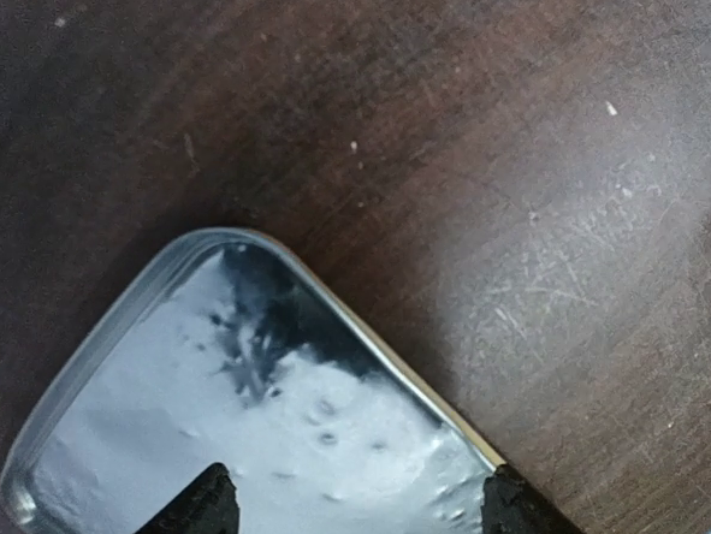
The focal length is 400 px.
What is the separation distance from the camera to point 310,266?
99 mm

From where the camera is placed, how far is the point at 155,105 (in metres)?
0.086

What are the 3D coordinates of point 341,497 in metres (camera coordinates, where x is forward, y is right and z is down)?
(0.118, -0.005, 0.075)

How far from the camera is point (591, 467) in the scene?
0.124 meters

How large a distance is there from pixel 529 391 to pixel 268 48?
0.390 feet

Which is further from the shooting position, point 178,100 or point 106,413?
point 106,413

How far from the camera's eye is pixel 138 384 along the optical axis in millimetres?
104

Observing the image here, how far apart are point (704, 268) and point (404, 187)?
11.1 cm

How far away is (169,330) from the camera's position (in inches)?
3.91

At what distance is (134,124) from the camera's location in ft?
0.287

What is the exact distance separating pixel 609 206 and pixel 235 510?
0.437 ft

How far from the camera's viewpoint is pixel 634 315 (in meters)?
0.107

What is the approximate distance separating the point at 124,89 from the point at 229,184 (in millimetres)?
39

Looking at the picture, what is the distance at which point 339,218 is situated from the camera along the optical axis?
96 mm

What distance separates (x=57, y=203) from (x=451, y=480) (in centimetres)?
14.6

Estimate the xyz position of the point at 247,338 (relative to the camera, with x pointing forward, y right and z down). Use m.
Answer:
(0.101, -0.028, 0.018)

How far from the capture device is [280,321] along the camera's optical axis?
100 mm

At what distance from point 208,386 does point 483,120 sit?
3.96 inches

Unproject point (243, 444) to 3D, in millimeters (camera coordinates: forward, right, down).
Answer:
(111, -34, 53)
